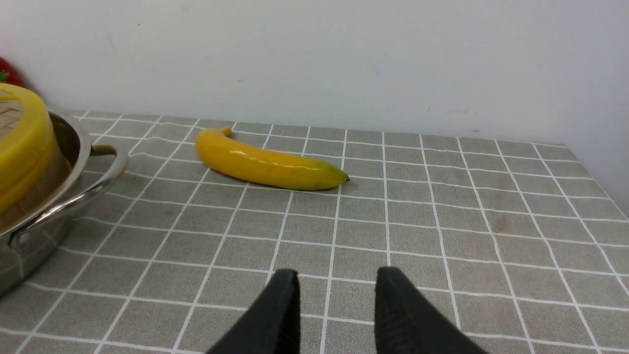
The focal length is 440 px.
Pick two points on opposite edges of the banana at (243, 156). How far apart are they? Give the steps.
Physical span ~ 16.1 cm
Edges: (195, 140), (333, 188)
Apparent span = sqrt((333 - 195)**2 + (188 - 140)**2) = 146 px
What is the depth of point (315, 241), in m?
0.388
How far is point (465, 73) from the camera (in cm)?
53.2
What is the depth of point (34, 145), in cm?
32.8
